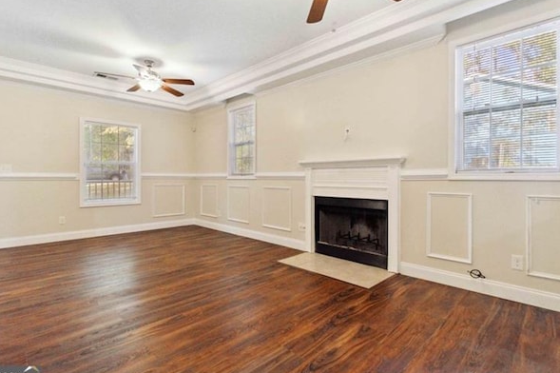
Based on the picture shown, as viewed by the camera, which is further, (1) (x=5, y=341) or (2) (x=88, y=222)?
(2) (x=88, y=222)

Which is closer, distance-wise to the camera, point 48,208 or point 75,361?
point 75,361

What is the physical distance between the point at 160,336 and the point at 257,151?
359 centimetres

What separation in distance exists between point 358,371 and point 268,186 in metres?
3.58

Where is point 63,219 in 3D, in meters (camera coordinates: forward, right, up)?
(5.18, -3.77, -0.57)

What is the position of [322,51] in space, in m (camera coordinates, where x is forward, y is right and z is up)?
(3.71, 0.55, 1.73)

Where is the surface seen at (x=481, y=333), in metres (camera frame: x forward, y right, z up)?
(2.07, 1.45, -1.05)

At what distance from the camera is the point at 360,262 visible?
371 cm

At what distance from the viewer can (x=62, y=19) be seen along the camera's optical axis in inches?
129

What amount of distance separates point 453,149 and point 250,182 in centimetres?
341

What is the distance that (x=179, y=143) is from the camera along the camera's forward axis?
670cm

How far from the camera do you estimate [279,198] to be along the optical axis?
4.86 metres

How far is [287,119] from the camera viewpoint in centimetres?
468

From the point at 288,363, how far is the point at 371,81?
322 cm

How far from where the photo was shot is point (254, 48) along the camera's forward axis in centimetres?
401

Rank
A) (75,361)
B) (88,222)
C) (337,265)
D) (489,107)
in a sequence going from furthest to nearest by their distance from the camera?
1. (88,222)
2. (337,265)
3. (489,107)
4. (75,361)

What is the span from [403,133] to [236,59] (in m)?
2.69

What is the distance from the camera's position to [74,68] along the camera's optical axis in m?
4.80

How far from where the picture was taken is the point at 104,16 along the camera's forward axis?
322 cm

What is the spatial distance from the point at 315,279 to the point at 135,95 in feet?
16.3

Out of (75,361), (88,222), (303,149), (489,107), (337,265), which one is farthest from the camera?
(88,222)

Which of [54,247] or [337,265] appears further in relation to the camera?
[54,247]

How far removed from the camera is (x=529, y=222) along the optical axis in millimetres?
2507
